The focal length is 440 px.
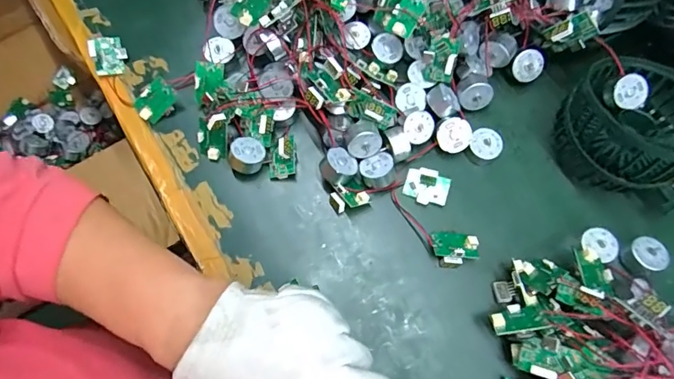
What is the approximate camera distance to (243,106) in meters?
0.31

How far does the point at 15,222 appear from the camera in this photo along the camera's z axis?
255mm

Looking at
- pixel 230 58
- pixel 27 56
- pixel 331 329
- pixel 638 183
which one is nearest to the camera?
pixel 331 329

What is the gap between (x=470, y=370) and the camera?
0.28 metres

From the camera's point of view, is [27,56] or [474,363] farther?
[27,56]

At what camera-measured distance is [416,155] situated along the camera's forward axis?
12.16 inches

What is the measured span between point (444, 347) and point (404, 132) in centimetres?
14.4

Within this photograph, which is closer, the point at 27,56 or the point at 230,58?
the point at 230,58

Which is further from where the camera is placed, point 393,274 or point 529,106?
point 529,106

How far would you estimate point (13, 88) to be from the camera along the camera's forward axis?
700mm

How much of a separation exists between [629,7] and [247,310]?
30.1 centimetres

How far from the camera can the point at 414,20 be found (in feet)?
0.99

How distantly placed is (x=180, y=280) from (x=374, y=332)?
0.12 meters

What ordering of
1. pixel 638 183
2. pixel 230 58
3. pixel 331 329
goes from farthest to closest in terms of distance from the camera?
pixel 230 58, pixel 638 183, pixel 331 329

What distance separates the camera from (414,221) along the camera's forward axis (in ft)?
0.99

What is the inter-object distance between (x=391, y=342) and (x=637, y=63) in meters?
0.25

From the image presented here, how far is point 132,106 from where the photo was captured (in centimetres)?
32.3

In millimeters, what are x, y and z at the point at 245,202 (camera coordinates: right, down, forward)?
(-64, 9, 307)

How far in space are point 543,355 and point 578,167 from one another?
0.451ft

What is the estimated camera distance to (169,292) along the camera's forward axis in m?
0.24

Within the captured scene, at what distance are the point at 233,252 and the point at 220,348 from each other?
0.09 metres

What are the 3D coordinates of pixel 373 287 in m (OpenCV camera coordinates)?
(0.024, 0.064, 0.288)

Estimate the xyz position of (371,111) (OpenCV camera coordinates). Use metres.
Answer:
(0.022, -0.050, 0.280)
